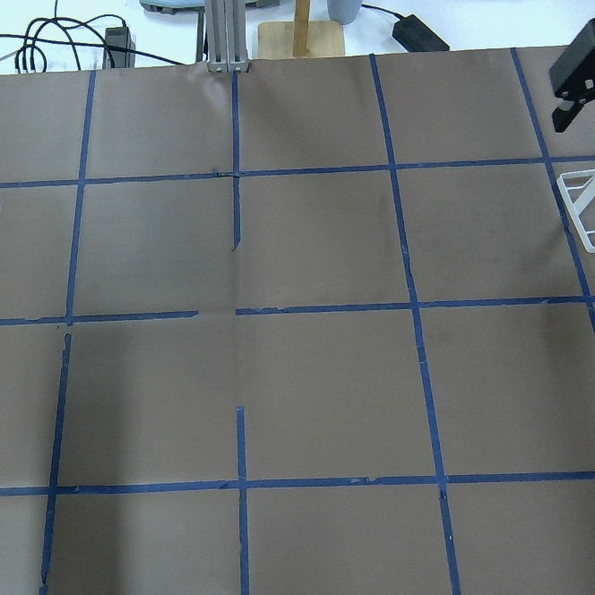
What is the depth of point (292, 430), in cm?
80.8
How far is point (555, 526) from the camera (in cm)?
74.6
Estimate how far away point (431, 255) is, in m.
0.90
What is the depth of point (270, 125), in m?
1.02
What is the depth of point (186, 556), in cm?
75.1
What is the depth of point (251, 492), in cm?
77.7
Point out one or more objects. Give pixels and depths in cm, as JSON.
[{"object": "aluminium frame post", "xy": [225, 21], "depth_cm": 97.3}, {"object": "black power adapter", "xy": [415, 36], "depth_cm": 115.6}, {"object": "wooden mug tree stand", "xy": [302, 37], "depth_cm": 114.1}]
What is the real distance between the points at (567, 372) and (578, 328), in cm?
6.6
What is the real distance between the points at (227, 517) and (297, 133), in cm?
60.3
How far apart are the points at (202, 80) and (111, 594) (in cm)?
80.5
